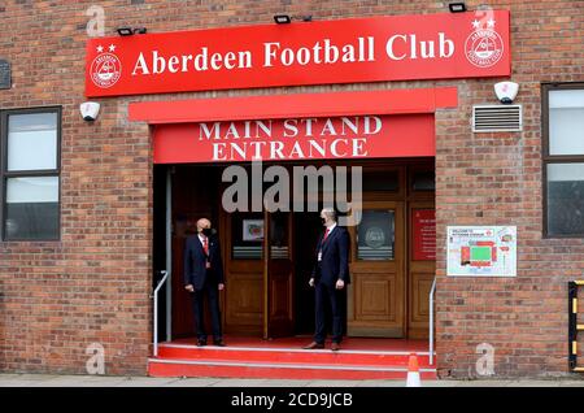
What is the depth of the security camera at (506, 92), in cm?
1094.5
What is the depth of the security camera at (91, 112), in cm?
1253.9
